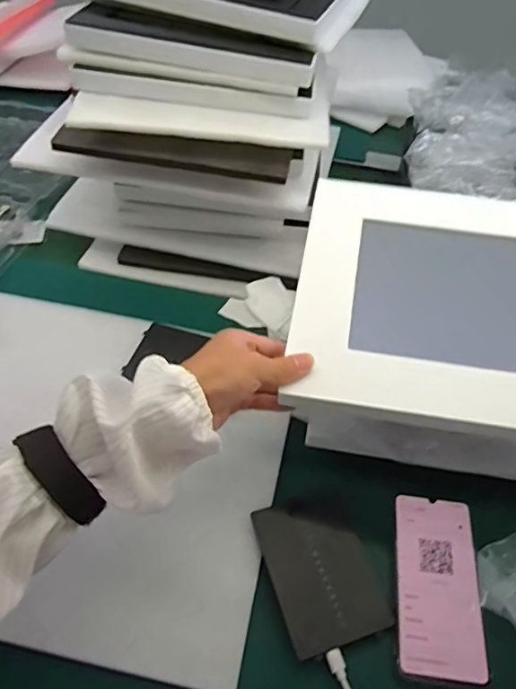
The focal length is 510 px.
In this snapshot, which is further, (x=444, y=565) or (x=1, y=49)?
(x=1, y=49)

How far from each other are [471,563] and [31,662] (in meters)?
0.351

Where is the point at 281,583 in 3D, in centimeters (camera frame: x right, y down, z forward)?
(1.9, 19.1, 39.9)

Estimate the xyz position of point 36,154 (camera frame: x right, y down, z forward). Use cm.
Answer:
(-24.2, -20.7, 57.7)

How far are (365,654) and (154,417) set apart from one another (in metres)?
0.255

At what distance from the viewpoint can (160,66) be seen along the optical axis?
0.542 metres

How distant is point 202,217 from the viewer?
2.130ft

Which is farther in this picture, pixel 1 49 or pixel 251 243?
pixel 1 49

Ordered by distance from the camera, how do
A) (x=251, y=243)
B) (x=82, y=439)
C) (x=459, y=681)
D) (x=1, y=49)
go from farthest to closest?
1. (x=1, y=49)
2. (x=251, y=243)
3. (x=459, y=681)
4. (x=82, y=439)

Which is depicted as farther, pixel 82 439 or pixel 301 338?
pixel 301 338

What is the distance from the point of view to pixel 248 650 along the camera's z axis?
0.378m

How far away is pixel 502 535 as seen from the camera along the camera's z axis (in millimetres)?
430

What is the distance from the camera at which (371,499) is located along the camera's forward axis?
0.451 metres

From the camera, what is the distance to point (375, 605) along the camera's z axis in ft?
1.295

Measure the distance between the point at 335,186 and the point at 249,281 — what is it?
6.77 inches

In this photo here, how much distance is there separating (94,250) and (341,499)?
0.448 meters

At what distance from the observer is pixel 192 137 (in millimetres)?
540

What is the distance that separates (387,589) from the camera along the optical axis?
405mm

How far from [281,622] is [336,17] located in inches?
23.22

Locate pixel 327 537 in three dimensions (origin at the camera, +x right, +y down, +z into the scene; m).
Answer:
(0.060, 0.166, 0.430)

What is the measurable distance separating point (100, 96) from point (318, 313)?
335mm

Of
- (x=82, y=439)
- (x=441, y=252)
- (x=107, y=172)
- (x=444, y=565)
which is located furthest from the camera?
(x=107, y=172)

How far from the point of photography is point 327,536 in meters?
0.430
